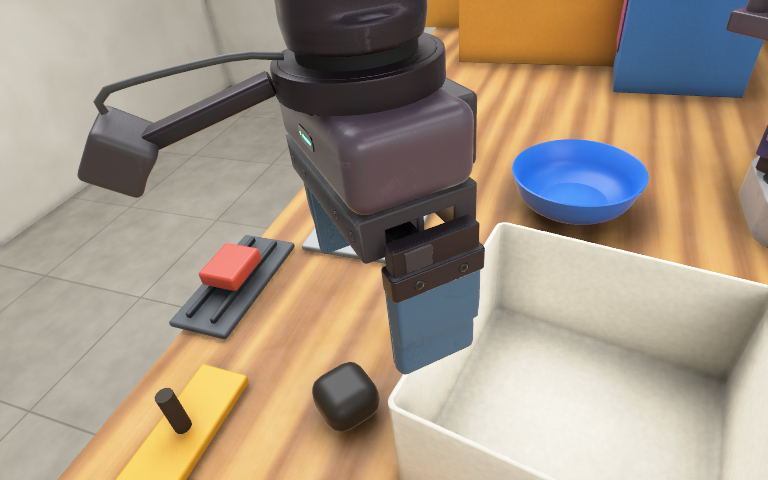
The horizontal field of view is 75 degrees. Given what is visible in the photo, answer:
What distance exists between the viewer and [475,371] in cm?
43.4

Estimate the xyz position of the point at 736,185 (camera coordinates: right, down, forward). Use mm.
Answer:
(435, -67, 615)

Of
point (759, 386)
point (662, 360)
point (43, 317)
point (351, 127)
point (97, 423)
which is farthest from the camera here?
point (43, 317)

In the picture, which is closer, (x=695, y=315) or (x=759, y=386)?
(x=759, y=386)

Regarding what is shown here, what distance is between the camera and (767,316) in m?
0.34

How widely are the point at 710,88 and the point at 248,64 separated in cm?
275.7

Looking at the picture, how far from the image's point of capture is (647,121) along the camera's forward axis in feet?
2.50

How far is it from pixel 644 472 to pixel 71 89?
2.56 metres

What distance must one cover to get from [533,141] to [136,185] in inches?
25.60

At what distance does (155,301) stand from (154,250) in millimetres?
298

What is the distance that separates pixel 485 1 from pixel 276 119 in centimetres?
195.5

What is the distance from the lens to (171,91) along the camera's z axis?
2745mm

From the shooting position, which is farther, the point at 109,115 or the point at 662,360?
the point at 662,360

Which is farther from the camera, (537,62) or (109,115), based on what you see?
(537,62)

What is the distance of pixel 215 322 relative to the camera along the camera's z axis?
501 mm

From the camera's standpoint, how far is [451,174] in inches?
7.44

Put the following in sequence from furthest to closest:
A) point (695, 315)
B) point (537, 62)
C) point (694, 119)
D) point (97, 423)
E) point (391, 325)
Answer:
point (97, 423)
point (537, 62)
point (694, 119)
point (695, 315)
point (391, 325)

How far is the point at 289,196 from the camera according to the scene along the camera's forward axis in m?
2.10

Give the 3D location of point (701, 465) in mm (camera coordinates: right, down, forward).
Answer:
(226, 161, 355)

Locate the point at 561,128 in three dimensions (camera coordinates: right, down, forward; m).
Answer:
(0.274, -0.172, 0.769)

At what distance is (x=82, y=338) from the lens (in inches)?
61.78

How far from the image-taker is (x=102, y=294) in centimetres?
172.5

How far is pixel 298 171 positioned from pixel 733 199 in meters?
0.57
